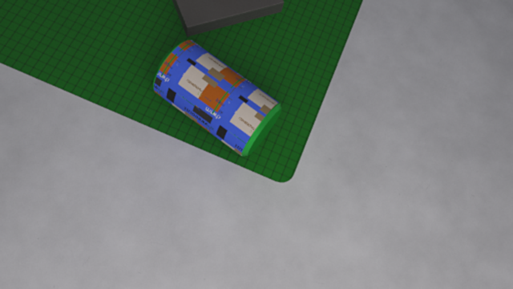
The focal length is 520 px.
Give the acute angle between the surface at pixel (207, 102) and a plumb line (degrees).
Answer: ~50 deg
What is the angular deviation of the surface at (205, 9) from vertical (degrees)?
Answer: ~90 deg
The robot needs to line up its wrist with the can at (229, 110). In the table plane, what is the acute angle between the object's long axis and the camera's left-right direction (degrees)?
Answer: ~36 deg
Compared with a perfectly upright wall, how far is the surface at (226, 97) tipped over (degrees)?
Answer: ~76 deg
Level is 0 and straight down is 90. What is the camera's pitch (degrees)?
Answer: ~67 deg
